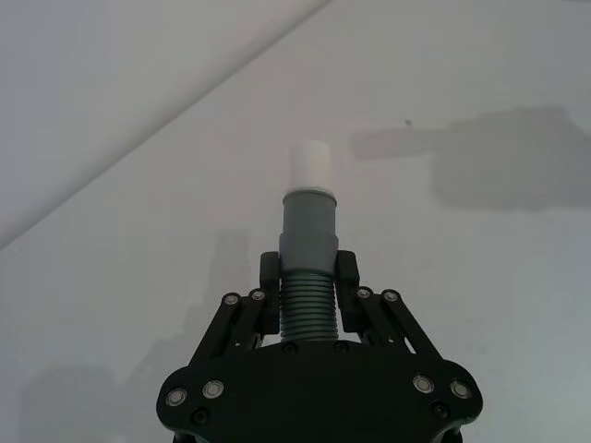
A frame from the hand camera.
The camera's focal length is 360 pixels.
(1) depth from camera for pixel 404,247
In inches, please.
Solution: Roughly 9.0in
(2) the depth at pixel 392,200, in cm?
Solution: Roughly 24.4cm
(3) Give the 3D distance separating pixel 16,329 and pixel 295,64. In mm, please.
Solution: Roughly 269mm
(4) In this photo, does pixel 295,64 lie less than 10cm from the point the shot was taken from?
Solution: No
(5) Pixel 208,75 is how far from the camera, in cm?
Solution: Roughly 29.0cm
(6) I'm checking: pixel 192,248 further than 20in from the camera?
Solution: No
